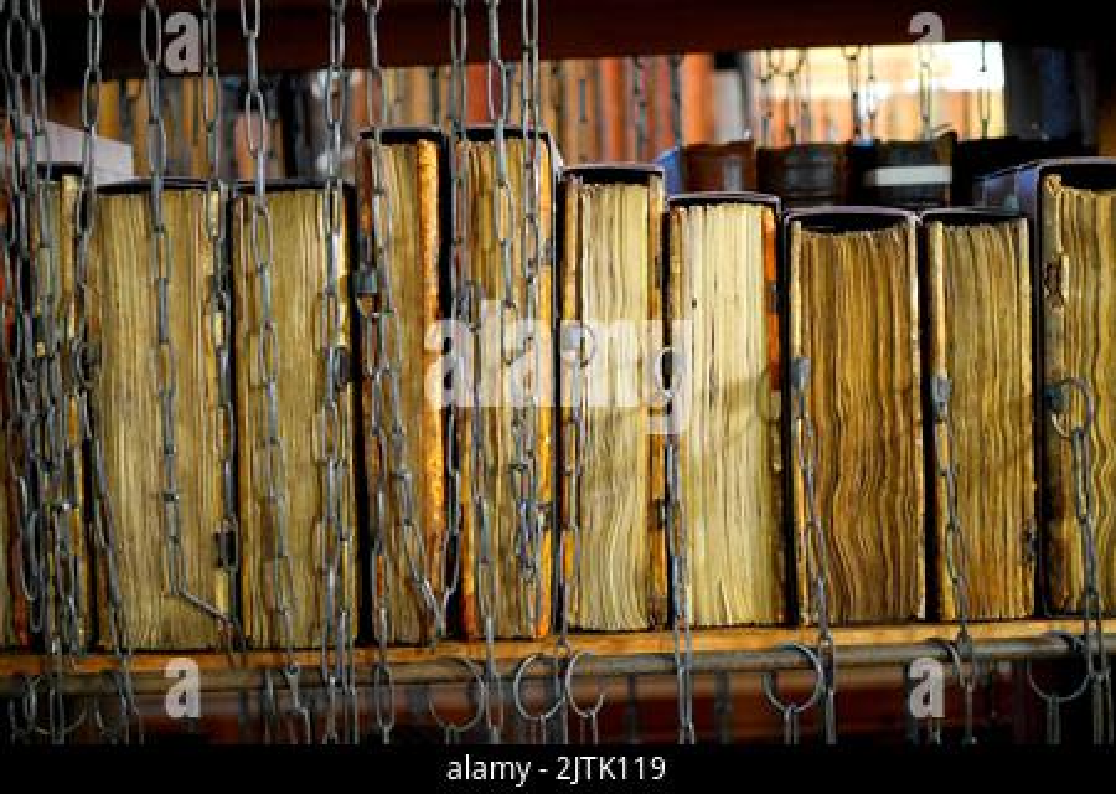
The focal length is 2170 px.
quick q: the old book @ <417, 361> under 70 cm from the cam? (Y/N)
N
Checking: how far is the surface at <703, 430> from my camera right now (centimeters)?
148 cm
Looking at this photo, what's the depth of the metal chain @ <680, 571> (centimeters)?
146 cm
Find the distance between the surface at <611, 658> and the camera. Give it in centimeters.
145 cm
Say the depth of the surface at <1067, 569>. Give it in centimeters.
148 cm
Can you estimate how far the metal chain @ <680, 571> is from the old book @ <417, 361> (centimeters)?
23 cm
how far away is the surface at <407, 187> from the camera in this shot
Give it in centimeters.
144 cm
